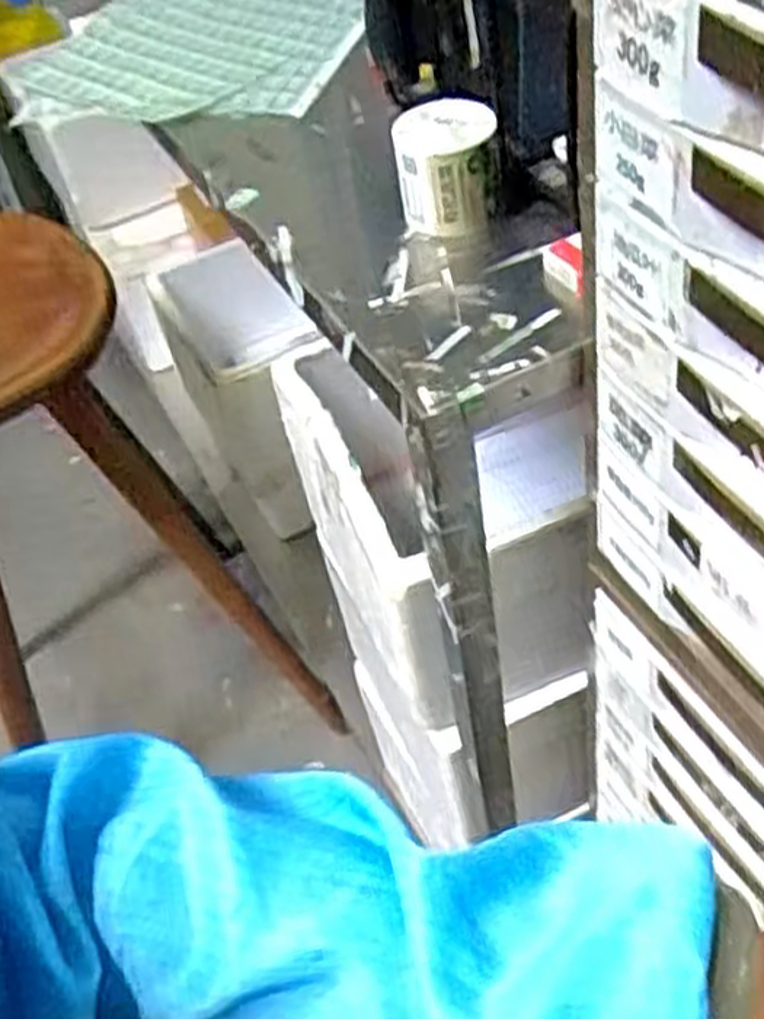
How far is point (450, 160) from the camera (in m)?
0.641
